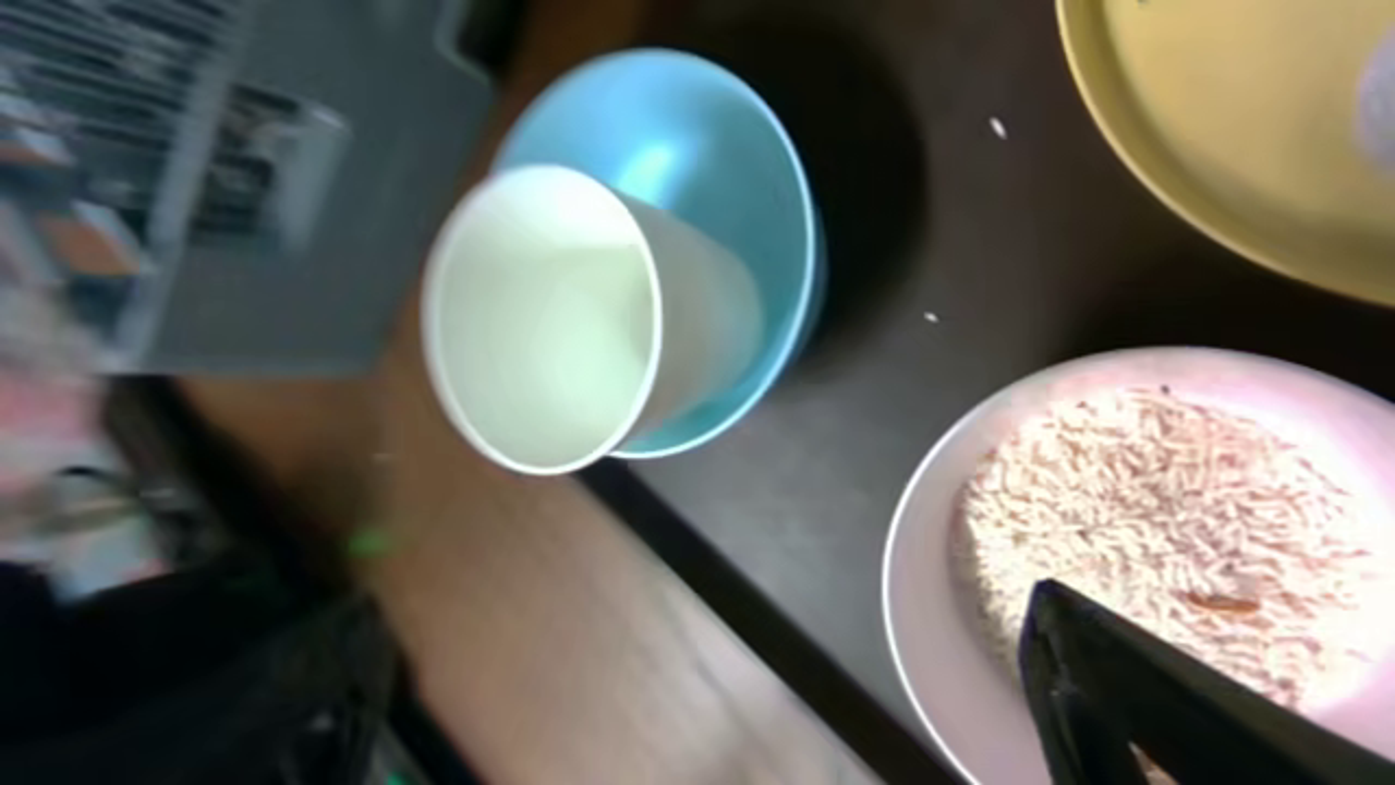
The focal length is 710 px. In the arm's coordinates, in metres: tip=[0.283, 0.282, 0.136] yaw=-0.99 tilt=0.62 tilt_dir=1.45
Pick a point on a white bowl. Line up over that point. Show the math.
White bowl: pixel (1311, 406)
Going straight down, the gripper lands at: (912, 487)
Offset right in the picture ≈ 0.086 m
Offset up in the picture ≈ 0.031 m
Picture right, in the arm's axes = (cos(yaw), sin(yaw)) = (cos(-0.99), sin(-0.99)) = (0.549, -0.836)
Picture up, in the arm's axes = (-sin(yaw), cos(yaw)) = (0.836, 0.549)
Move = offset right × picture right + offset up × picture up = 0.086 × (0.549, -0.836) + 0.031 × (0.836, 0.549) = (0.073, -0.055) m
New position = tip + move = (0.283, 0.282) + (0.073, -0.055) = (0.356, 0.227) m
Distance to move = √(0.073² + (-0.055)²) = 0.091 m
Lined up to begin with (within 0.02 m)? 0.091 ≥ 0.02, so no
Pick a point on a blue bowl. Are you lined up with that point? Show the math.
Blue bowl: pixel (650, 121)
Going straight down, the gripper lands at: (912, 487)
Offset right in the picture ≈ -0.080 m
Offset up in the picture ≈ 0.117 m
Picture right, in the arm's axes = (cos(yaw), sin(yaw)) = (cos(-0.99), sin(-0.99)) = (0.549, -0.836)
Picture up, in the arm's axes = (-sin(yaw), cos(yaw)) = (0.836, 0.549)
Move = offset right × picture right + offset up × picture up = -0.080 × (0.549, -0.836) + 0.117 × (0.836, 0.549) = (0.054, 0.131) m
New position = tip + move = (0.283, 0.282) + (0.054, 0.131) = (0.337, 0.413) m
Distance to move = √(0.054² + 0.131²) = 0.142 m
Lined up (within 0.02 m)? 0.142 ≥ 0.02, so no
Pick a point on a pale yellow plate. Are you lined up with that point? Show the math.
Pale yellow plate: pixel (1228, 83)
Going straight down, the gripper lands at: (912, 487)
Offset right in the picture ≈ 0.075 m
Offset up in the picture ≈ 0.109 m
Picture right, in the arm's axes = (cos(yaw), sin(yaw)) = (cos(-0.99), sin(-0.99)) = (0.549, -0.836)
Picture up, in the arm's axes = (-sin(yaw), cos(yaw)) = (0.836, 0.549)
Move = offset right × picture right + offset up × picture up = 0.075 × (0.549, -0.836) + 0.109 × (0.836, 0.549) = (0.132, -0.003) m
New position = tip + move = (0.283, 0.282) + (0.132, -0.003) = (0.415, 0.279) m
Distance to move = √(0.132² + (-0.003)²) = 0.132 m
Lined up (within 0.02 m)? 0.132 ≥ 0.02, so no
